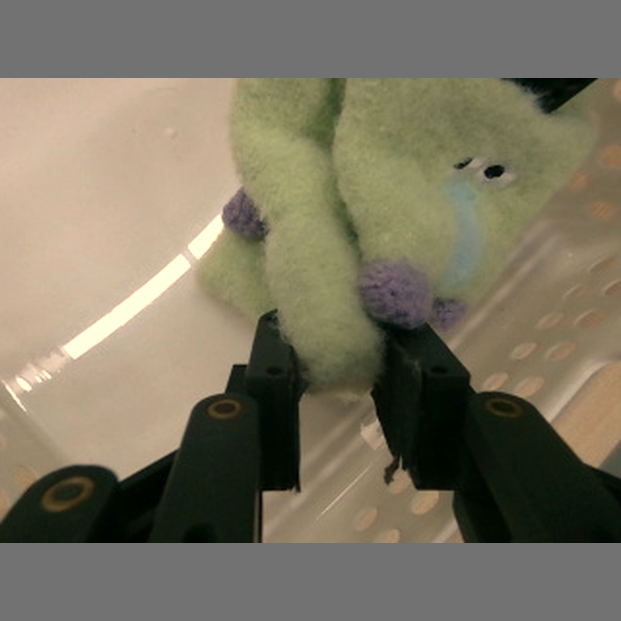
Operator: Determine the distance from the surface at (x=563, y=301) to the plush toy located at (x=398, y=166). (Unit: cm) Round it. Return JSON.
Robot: {"result_cm": 13}
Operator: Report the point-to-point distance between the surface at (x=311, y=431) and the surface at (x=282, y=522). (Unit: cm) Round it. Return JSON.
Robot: {"result_cm": 3}
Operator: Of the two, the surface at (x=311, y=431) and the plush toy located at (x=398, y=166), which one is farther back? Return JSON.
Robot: {"result": "surface at (x=311, y=431)"}
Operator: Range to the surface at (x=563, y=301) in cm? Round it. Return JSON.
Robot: {"result_cm": 17}
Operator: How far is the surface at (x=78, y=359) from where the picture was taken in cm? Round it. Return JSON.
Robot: {"result_cm": 14}
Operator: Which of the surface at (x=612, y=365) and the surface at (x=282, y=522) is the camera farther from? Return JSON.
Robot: {"result": "surface at (x=612, y=365)"}
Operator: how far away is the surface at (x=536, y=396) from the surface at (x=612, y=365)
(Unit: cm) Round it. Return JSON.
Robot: {"result_cm": 4}
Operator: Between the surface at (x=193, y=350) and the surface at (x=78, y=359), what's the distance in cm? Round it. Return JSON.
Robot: {"result_cm": 4}
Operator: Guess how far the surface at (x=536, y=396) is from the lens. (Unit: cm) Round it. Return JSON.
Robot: {"result_cm": 16}
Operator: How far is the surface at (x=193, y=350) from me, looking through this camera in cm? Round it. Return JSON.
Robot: {"result_cm": 14}
